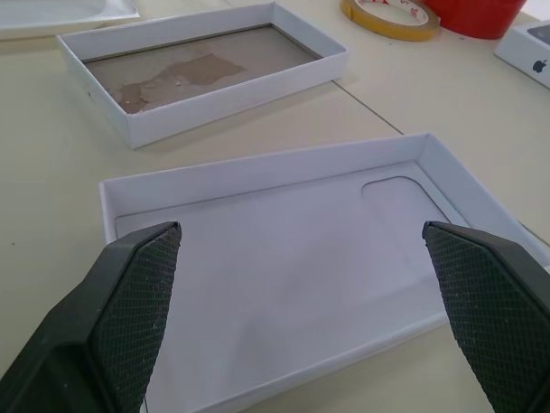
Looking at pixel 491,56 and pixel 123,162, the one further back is pixel 491,56.
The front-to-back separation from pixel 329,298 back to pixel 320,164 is 4.4 centimeters.
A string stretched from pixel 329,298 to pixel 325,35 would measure 23.1 centimeters.
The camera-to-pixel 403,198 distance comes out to 21.3 centimeters.
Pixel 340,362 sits 13.3 centimeters from the camera.
